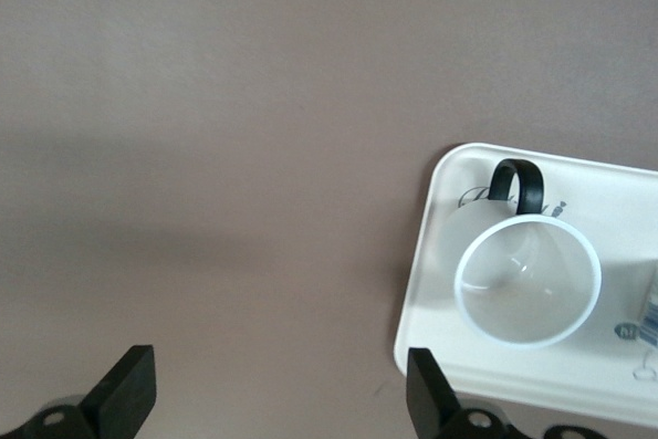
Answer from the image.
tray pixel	(424, 270)
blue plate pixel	not in the image
